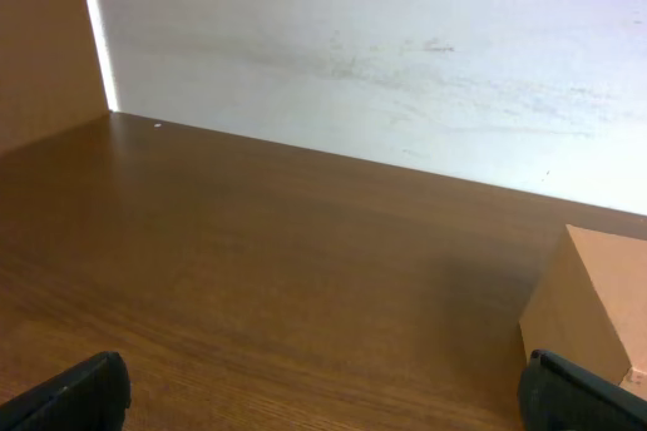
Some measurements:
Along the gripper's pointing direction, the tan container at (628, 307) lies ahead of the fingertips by 11 cm.
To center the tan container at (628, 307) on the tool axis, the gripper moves 17 cm right and 7 cm down.
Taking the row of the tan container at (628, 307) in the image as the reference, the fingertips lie below it.
